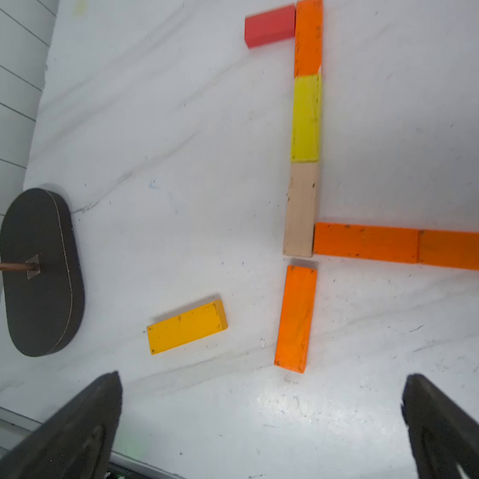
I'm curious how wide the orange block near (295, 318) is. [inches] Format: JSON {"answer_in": 1.1}
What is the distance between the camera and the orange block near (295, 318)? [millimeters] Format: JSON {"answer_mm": 269}
